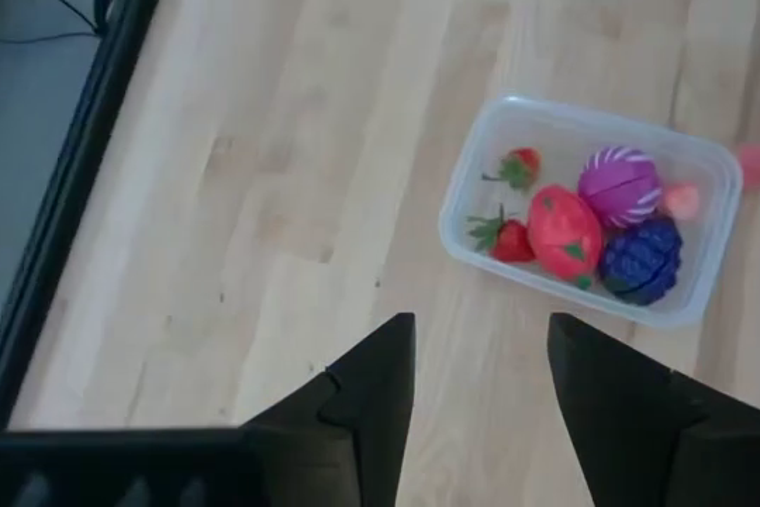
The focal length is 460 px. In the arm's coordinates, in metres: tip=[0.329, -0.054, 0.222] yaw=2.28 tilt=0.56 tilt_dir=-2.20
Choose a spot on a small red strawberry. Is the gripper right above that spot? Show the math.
Small red strawberry: pixel (520, 164)
Where the gripper would land: (505, 345)
Error right in the picture ≈ 0.015 m
Error up in the picture ≈ 0.132 m
Picture right, in the arm's axes = (cos(yaw), sin(yaw)) = (cos(2.28), sin(2.28)) = (-0.651, 0.759)
Picture up, in the arm's axes = (-sin(yaw), cos(yaw)) = (-0.759, -0.651)
Move = error right · picture right + error up · picture up = 0.015 · (-0.651, 0.759) + 0.132 · (-0.759, -0.651) = (-0.110, -0.075) m
New position = tip + move = (0.329, -0.054) + (-0.110, -0.075) = (0.219, -0.129) m
Distance to move = √((-0.110)² + (-0.075)²) = 0.133 m
Lined up (within 0.02 m)? 0.133 ≥ 0.02, so no
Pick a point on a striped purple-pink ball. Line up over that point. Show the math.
Striped purple-pink ball: pixel (619, 188)
Where the gripper would land: (505, 345)
Error right in the picture ≈ 0.077 m
Error up in the picture ≈ 0.099 m
Picture right, in the arm's axes = (cos(yaw), sin(yaw)) = (cos(2.28), sin(2.28)) = (-0.651, 0.759)
Picture up, in the arm's axes = (-sin(yaw), cos(yaw)) = (-0.759, -0.651)
Move = error right · picture right + error up · picture up = 0.077 · (-0.651, 0.759) + 0.099 · (-0.759, -0.651) = (-0.125, -0.006) m
New position = tip + move = (0.329, -0.054) + (-0.125, -0.006) = (0.204, -0.060) m
Distance to move = √((-0.125)² + (-0.006)²) = 0.125 m
Lined up already (within 0.02 m)? 0.125 ≥ 0.02, so no
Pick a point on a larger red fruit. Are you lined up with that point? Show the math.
Larger red fruit: pixel (563, 224)
Where the gripper would land: (505, 345)
Error right in the picture ≈ 0.040 m
Error up in the picture ≈ 0.076 m
Picture right, in the arm's axes = (cos(yaw), sin(yaw)) = (cos(2.28), sin(2.28)) = (-0.651, 0.759)
Picture up, in the arm's axes = (-sin(yaw), cos(yaw)) = (-0.759, -0.651)
Move = error right · picture right + error up · picture up = 0.040 · (-0.651, 0.759) + 0.076 · (-0.759, -0.651) = (-0.084, -0.019) m
New position = tip + move = (0.329, -0.054) + (-0.084, -0.019) = (0.245, -0.073) m
Distance to move = √((-0.084)² + (-0.019)²) = 0.086 m
Lined up (within 0.02 m)? 0.086 ≥ 0.02, so no
